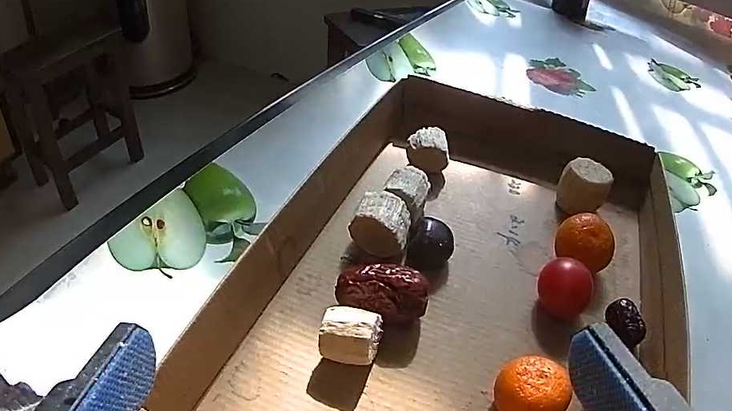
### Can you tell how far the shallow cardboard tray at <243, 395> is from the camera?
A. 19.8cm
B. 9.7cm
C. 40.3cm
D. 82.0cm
A

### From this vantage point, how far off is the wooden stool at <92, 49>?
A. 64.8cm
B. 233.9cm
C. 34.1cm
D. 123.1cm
D

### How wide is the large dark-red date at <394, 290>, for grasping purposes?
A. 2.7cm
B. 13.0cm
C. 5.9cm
A

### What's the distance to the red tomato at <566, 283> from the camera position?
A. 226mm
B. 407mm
A

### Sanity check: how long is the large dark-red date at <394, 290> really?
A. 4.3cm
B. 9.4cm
A

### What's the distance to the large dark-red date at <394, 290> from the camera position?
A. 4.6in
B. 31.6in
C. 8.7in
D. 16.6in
C

